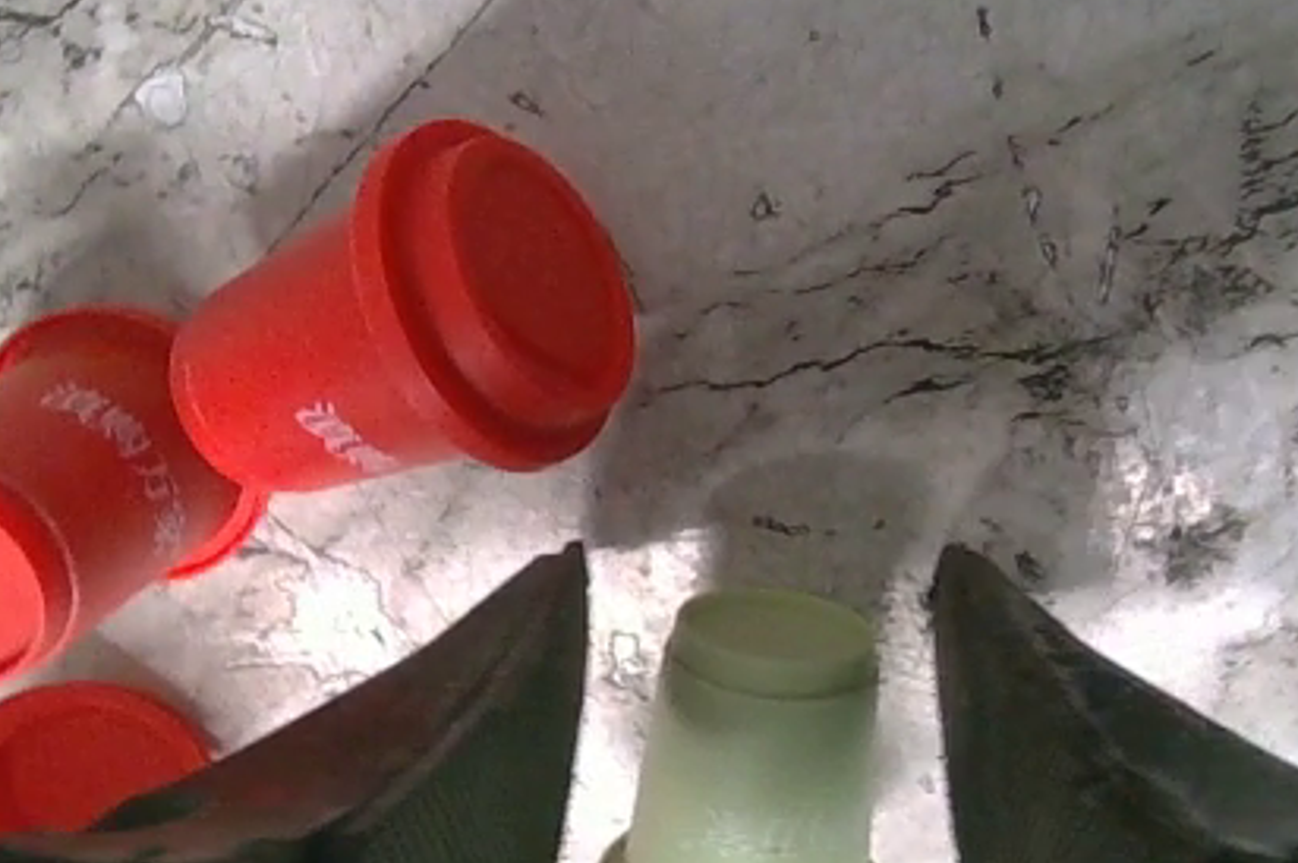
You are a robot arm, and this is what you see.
Input: Quick check: width of the red pod located at x=445, y=319, in cm?
Output: For the red pod located at x=445, y=319, the width is 3.1 centimetres.
Input: How long do you think the red pod located at x=445, y=319 is, in cm?
Output: The estimated length of the red pod located at x=445, y=319 is 4.6 centimetres.
Input: Depth estimate for the red pod located at x=445, y=319, please. Report lengths in cm.
Output: The red pod located at x=445, y=319 has a depth from the camera of 11.4 centimetres.
